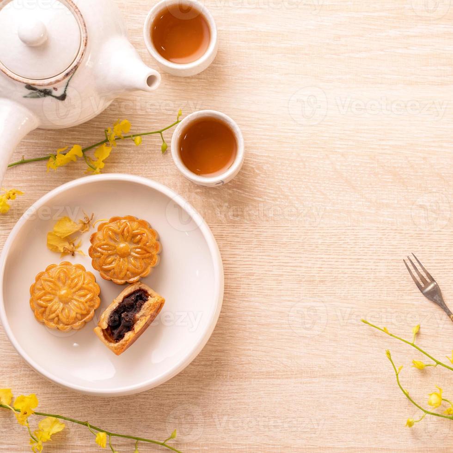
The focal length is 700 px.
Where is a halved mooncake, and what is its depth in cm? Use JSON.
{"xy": [128, 317], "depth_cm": 57.6}
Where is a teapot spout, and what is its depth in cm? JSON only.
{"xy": [125, 70], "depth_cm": 51.4}
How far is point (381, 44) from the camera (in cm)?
60.9
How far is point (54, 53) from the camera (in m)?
0.498
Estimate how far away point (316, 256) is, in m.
0.606
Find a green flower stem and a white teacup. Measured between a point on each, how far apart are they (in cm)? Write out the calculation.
Green flower stem: pixel (98, 144), depth ≈ 60.5 cm
White teacup: pixel (228, 171), depth ≈ 57.6 cm
Offset in the image plane ≈ 11.4 cm
Depth offset = 60.5 - 57.6 = 2.9 cm
Straight-line distance = √(offset in the image plane² + depth offset²) = √(11.4² + 2.9²) = 11.8 cm
